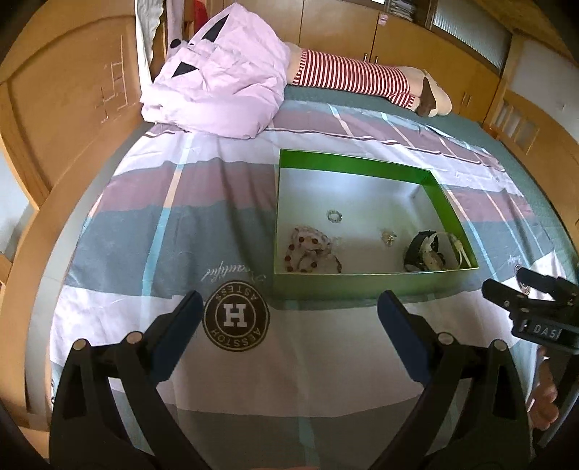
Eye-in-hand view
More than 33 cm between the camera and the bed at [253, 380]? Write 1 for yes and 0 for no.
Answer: 0
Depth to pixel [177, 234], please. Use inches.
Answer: It's 11.7 in away.
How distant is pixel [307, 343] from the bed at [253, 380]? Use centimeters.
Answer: I get 7.3 cm.
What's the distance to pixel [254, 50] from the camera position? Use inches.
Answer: It's about 19.5 in away.
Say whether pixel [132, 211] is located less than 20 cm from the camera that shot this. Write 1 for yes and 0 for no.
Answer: 0
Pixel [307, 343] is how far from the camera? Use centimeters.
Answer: I'd say 22.5 cm.
